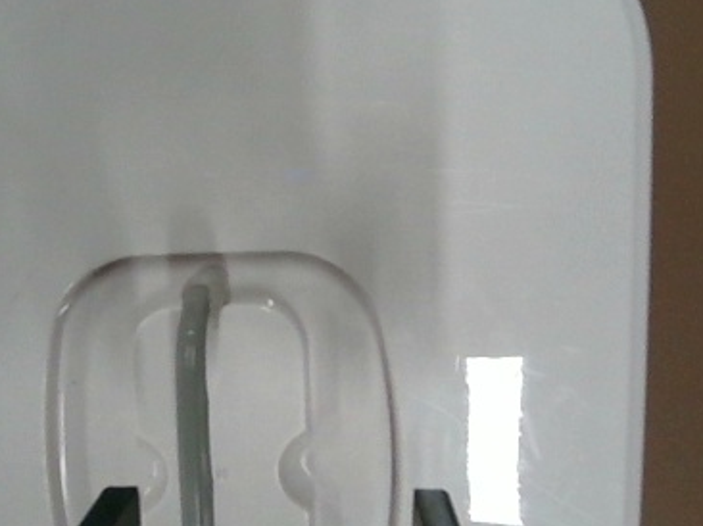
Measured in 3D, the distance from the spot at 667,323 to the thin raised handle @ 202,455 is 24.9 cm.
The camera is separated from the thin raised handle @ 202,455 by 20.1 cm.
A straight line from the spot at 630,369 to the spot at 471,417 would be 4.5 cm long.
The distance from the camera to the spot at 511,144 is 19.3 cm.
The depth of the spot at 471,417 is 20.7 cm.
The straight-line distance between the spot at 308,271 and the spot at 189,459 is 6.1 cm.
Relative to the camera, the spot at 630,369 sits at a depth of 20.6 cm.
